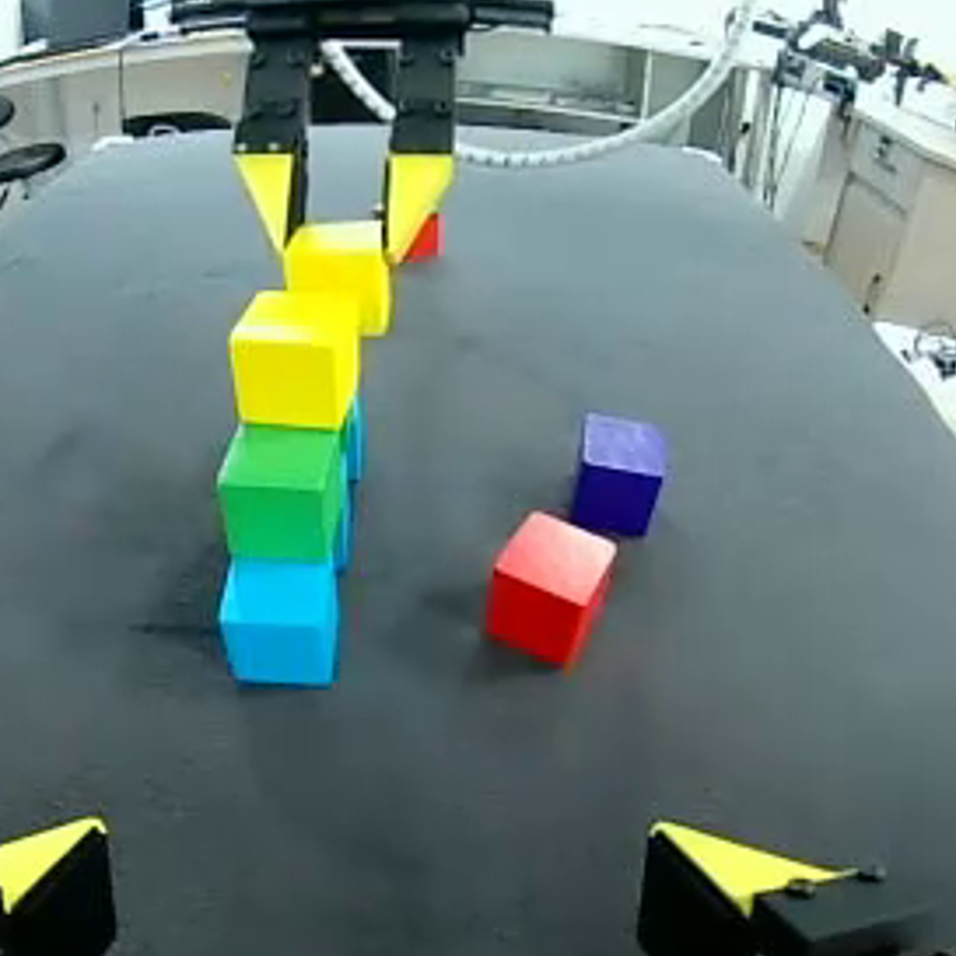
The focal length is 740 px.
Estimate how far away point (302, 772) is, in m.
0.202
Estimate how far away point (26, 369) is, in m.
0.357
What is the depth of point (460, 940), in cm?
16.8
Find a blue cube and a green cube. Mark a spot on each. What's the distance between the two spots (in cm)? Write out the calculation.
Blue cube: pixel (281, 604), depth ≈ 20.5 cm
Green cube: pixel (281, 481), depth ≈ 19.8 cm
Difference across the image ≈ 3.3 cm
Depth difference = 20.5 − 19.8 = 0.7 cm
Straight-line distance = √(difference across the image² + depth difference²) = √(3.3² + 0.7²) = 3.4 cm
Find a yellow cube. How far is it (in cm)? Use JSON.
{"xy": [295, 355], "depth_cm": 19.2}
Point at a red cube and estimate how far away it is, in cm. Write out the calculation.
Location: (555, 569)
Edge pixels: (520, 650), (573, 528)
Size in pixels = √((573 − 520)² + (650 − 528)²) = 133 px
Real size ≈ 4.1 cm
Distance = focal length × real size ÷ size in pixels = 740 × 4.1 ÷ 133 = 22.8 cm
